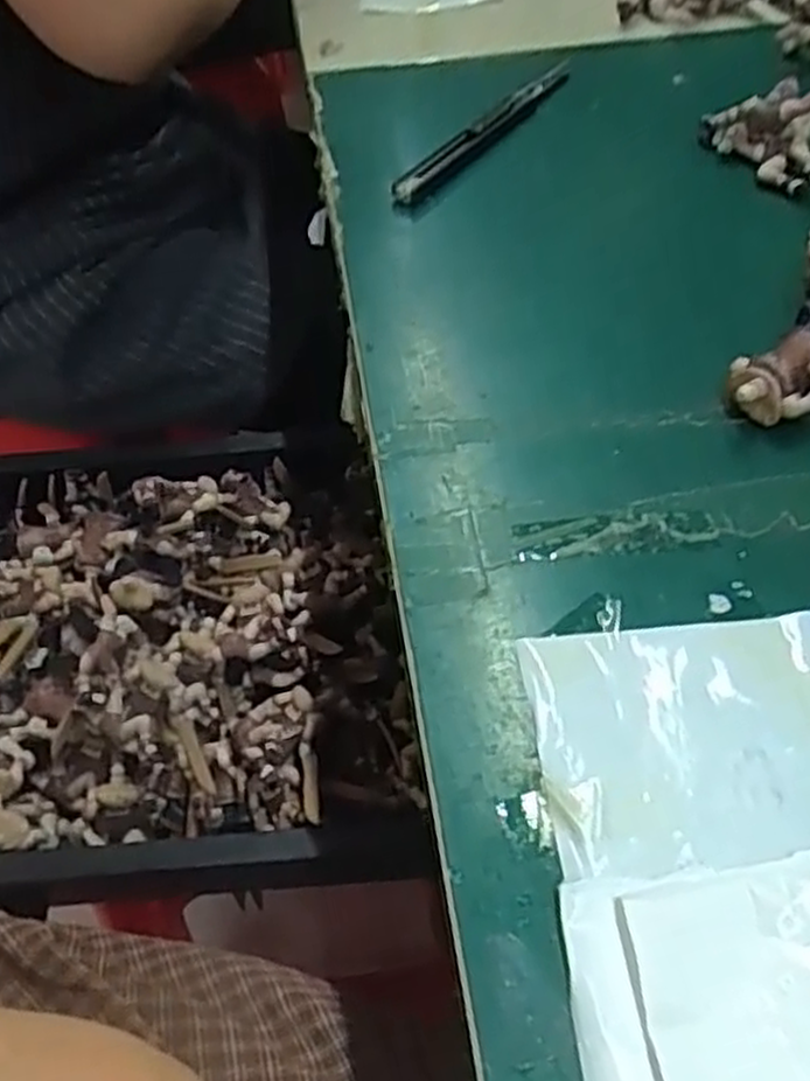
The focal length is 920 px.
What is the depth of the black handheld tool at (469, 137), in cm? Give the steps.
Opposite edges: (393, 204), (567, 64)
Real size across the line of sight ~ 12.2 cm
Size in pixels = sqrt((567 - 393)**2 + (204 - 64)**2) = 223 px
Distance = focal length * real size / size in pixels = 920 * 12.2 / 223 = 50.3 cm
